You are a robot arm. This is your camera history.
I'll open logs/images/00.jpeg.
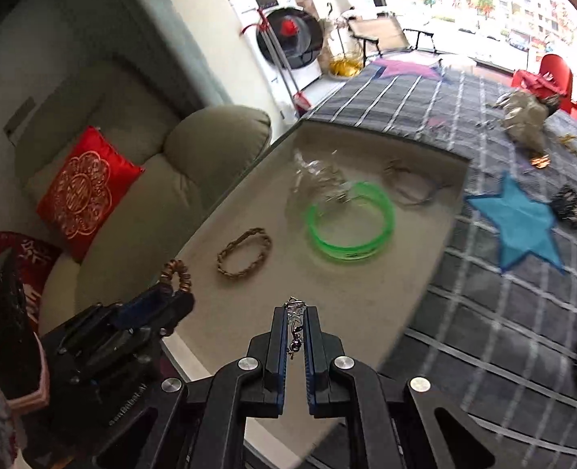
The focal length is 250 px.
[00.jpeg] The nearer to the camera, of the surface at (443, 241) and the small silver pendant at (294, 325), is the small silver pendant at (294, 325).
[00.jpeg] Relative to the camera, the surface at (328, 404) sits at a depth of 2.3 inches.
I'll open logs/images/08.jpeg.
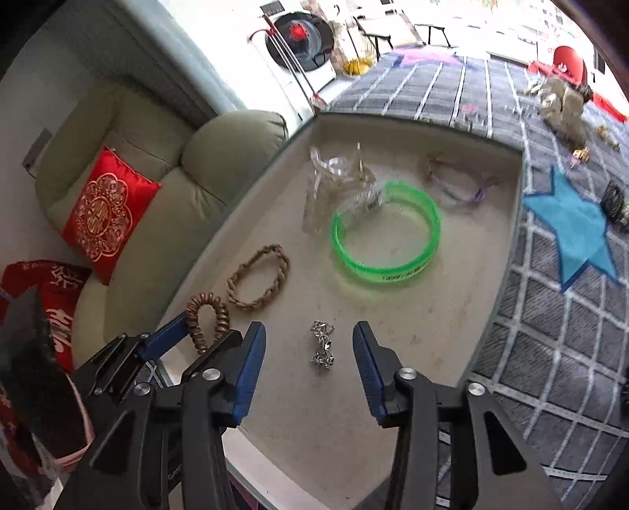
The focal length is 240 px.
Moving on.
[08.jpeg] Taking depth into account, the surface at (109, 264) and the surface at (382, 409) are 35.0 inches apart.
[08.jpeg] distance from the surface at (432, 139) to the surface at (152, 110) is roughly 41.5 inches
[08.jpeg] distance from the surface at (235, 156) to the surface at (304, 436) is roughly 19.8 inches
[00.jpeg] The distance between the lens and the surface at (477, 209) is 7.3 inches.
